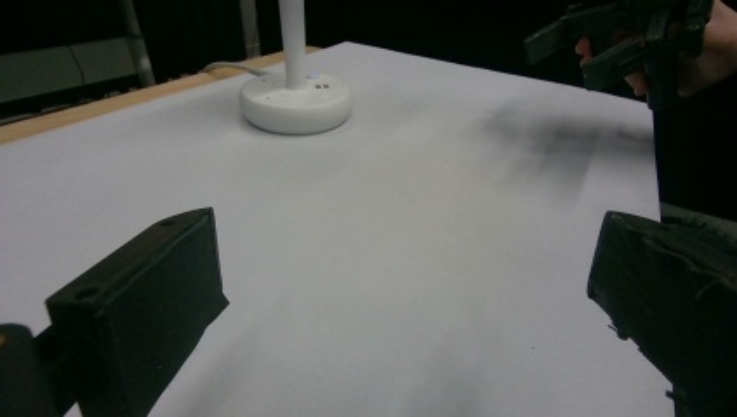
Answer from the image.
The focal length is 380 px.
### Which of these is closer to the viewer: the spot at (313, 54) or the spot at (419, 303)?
That would be the spot at (419, 303).

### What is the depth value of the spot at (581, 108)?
Looks like 470 millimeters.

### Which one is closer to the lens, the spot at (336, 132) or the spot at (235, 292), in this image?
Closer: the spot at (235, 292)

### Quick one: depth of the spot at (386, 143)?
About 367 millimeters from the camera.

